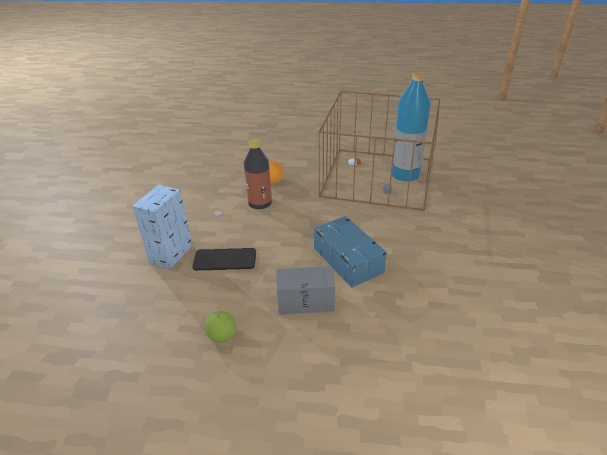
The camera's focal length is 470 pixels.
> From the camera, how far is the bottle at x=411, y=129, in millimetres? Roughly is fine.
1300
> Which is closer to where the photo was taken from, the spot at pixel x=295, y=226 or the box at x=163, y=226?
box at x=163, y=226
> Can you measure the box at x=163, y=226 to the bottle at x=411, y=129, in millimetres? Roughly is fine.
715
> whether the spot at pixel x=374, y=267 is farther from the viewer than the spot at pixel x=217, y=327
yes
